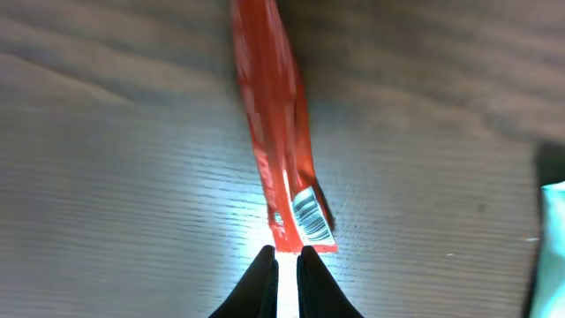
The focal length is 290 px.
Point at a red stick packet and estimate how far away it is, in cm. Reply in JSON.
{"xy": [267, 71], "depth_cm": 11.9}
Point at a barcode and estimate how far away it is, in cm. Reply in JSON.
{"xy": [305, 203], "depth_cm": 14.0}
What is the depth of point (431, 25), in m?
0.124
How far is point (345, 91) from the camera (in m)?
0.134
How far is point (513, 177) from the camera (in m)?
0.148
